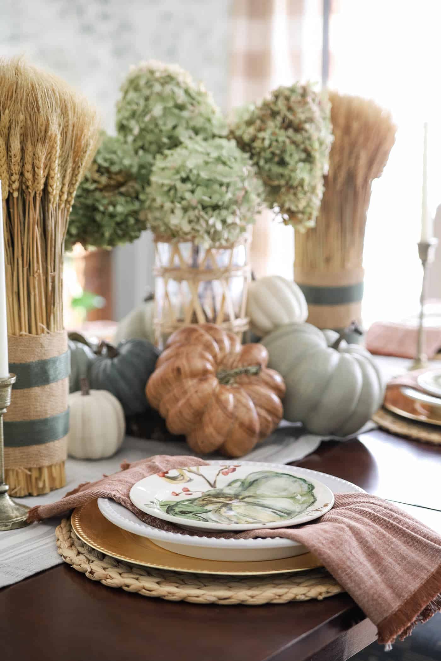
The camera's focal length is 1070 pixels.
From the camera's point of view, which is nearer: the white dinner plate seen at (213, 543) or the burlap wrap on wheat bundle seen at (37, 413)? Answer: the white dinner plate
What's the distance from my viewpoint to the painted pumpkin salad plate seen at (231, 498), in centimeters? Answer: ~125.4 centimeters
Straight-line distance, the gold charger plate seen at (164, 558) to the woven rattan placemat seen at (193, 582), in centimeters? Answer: ~4.5 centimeters
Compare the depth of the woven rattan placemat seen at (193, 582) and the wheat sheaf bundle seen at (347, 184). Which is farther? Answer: the wheat sheaf bundle
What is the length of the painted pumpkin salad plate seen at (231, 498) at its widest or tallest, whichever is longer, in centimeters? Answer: ~23.7 centimeters
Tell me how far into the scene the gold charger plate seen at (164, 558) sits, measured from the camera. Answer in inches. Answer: ~45.0 inches
